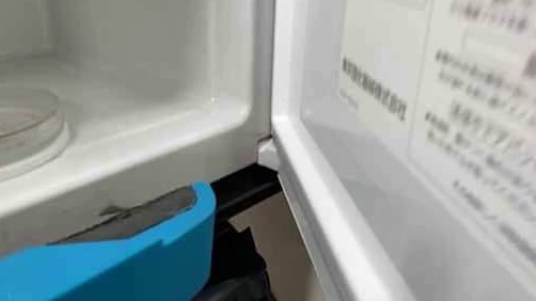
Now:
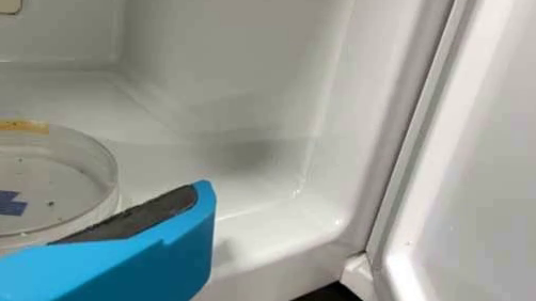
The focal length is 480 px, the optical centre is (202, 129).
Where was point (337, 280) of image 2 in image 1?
[255, 162]
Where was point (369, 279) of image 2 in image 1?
[274, 150]
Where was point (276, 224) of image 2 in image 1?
[195, 123]
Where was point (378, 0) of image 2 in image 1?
out of view
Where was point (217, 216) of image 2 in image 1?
[147, 126]
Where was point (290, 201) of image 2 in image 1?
[206, 107]
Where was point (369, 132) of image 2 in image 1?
[248, 34]
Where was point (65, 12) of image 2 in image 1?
out of view
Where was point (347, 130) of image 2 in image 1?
[233, 38]
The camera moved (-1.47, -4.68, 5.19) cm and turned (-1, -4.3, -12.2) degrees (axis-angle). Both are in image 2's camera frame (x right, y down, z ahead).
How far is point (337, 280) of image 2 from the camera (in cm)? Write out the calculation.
Match in image 1: (255, 162)
Lens distortion: small
Corrected for the turn = (255, 162) rotated by (1, 4.3, 12.2) degrees = (284, 168)
Disparity in y = 168 - 280 = -112 px
Pixels from centre = 168 - 129 = 39 px
Depth = (focal length * move down - pixels from centre * move ahead) / disparity = (480 * (-4.68) - 39 * 5.19) / (-112) = (-2246.4 - 202.41) / (-112) = -2448.81 / (-112) = 21.9 cm
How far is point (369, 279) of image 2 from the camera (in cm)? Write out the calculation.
Match in image 1: (274, 150)
Lens distortion: small
Corrected for the turn = (274, 150) rotated by (1, 4.3, 12.2) degrees = (306, 161)
Disparity in y = 161 - 279 = -118 px
Pixels from centre = 161 - 129 = 32 px
Depth = (focal length * move down - pixels from centre * move ahead) / disparity = (480 * (-4.68) - 32 * 5.19) / (-118) = (-2246.4 - 166.08) / (-118) = -2412.48 / (-118) = 20.4 cm
